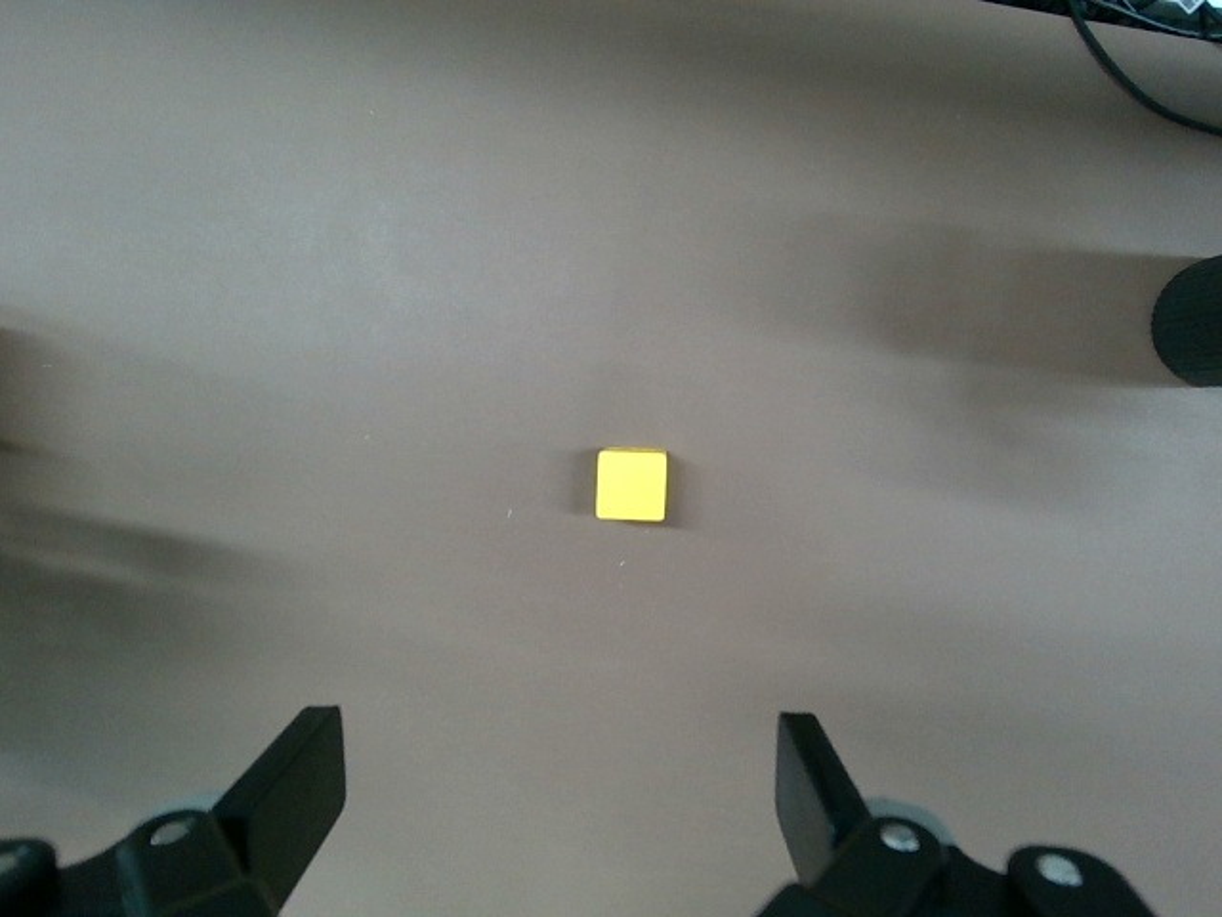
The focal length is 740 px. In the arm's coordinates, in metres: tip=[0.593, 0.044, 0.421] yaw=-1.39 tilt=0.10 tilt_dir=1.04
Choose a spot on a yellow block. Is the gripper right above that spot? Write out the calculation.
Yellow block: pixel (631, 472)
Where the gripper would land: (635, 517)
Error right in the picture: about -0.002 m
Error up in the picture: about 0.033 m
Picture right, in the arm's axes = (cos(yaw), sin(yaw)) = (cos(-1.39), sin(-1.39)) = (0.180, -0.984)
Picture up, in the arm's axes = (-sin(yaw), cos(yaw)) = (0.984, 0.180)
Move = error right * picture right + error up * picture up = -0.002 * (0.180, -0.984) + 0.033 * (0.984, 0.180) = (0.032, 0.008) m
Goal = tip + move = (0.593, 0.044) + (0.032, 0.008) = (0.625, 0.052) m
Distance to move = sqrt(0.032^2 + 0.008^2) = 0.033 m
Lined up (within 0.02 m)? 0.033 >= 0.02, so no
